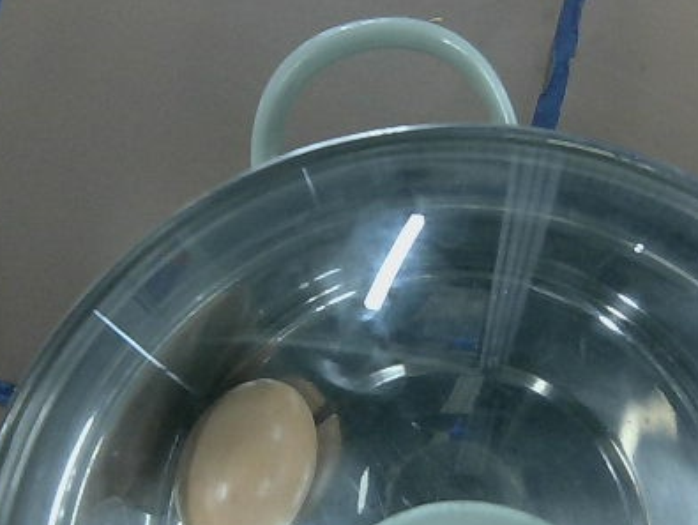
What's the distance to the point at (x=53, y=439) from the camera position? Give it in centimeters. ~20.4 cm.
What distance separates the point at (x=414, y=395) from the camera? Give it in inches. ~10.7 in.
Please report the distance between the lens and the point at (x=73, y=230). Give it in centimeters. ~35.3 cm.
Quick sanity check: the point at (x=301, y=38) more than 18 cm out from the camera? Yes.
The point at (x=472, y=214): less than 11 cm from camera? No.
